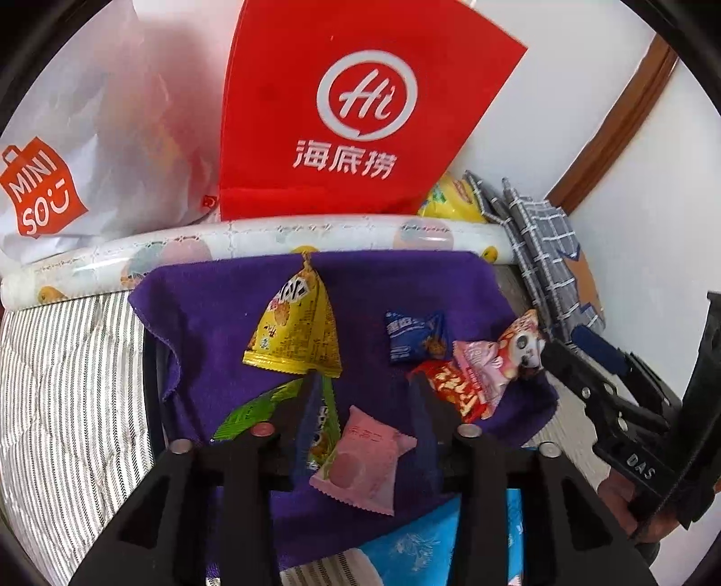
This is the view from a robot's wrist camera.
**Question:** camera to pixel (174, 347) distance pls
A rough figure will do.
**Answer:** approx. 0.14 meters

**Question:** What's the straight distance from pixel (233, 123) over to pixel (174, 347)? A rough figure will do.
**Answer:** approx. 0.17 meters

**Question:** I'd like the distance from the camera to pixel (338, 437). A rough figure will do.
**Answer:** approx. 0.17 meters

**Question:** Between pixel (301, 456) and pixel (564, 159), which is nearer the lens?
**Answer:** pixel (301, 456)

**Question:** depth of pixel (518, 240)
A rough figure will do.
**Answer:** approx. 0.36 meters

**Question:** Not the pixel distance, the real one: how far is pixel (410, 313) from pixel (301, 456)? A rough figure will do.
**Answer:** approx. 0.20 meters

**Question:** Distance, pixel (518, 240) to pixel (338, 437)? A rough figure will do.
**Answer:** approx. 0.36 meters

